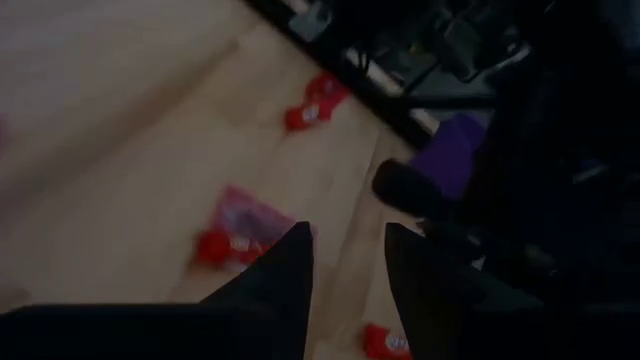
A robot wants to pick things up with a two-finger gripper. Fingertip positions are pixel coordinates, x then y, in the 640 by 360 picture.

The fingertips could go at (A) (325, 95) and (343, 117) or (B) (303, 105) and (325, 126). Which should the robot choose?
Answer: B

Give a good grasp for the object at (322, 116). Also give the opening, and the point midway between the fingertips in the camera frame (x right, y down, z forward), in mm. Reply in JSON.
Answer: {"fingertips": [[301, 103], [324, 128]], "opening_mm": 52, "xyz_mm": [-13, -101, 490]}

